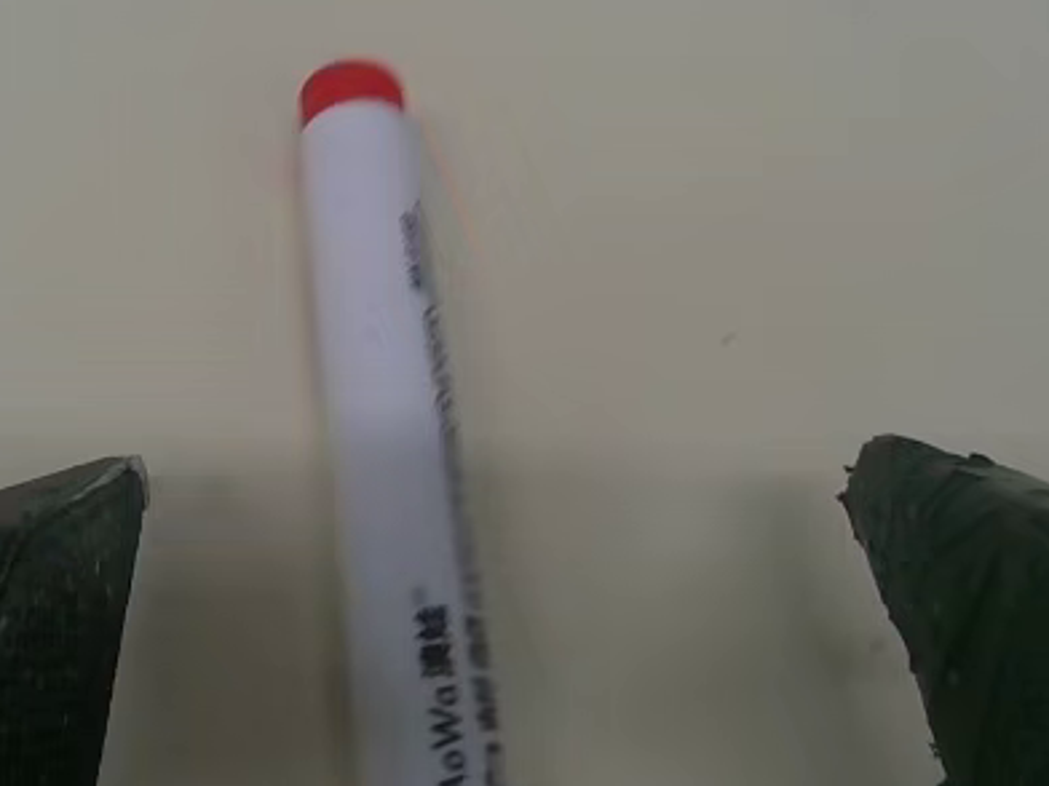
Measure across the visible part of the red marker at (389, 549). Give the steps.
Real span ≈ 1.3 cm
Edges: (341, 554), (469, 542)
Span in pixels = √((469 − 341)² + (554 − 542)²) = 129 px
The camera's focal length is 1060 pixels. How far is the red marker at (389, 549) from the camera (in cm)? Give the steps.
Distance from the camera = focal length × real span / span in pixels = 1060 × 1.3 / 129 = 10.7 cm
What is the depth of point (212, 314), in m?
0.130
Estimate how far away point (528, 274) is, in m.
0.134
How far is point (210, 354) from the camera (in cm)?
12.7
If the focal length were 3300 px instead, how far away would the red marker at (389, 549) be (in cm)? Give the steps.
Distance from the camera = focal length × real span / span in pixels = 3300 × 1.3 / 129 = 33.3 cm
